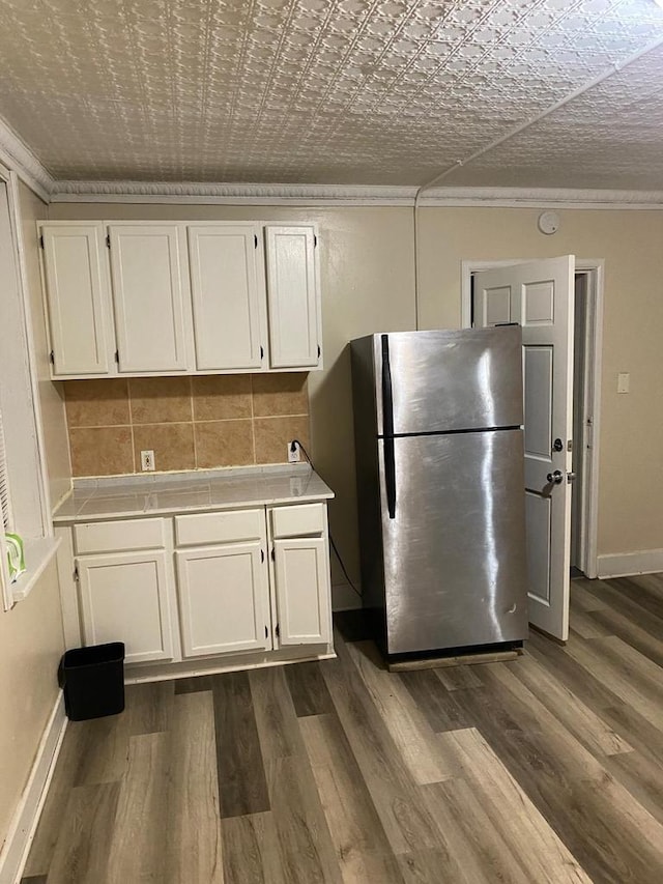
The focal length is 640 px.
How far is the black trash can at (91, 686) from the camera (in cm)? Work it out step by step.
Edges: (91, 646), (91, 720)
Physical size ≈ 31.3 cm
Size in pixels = 720 - 646 = 74 px
Distance from the camera = focal length · physical size / size in pixels = 640 · 31.3 / 74 = 270.7 cm
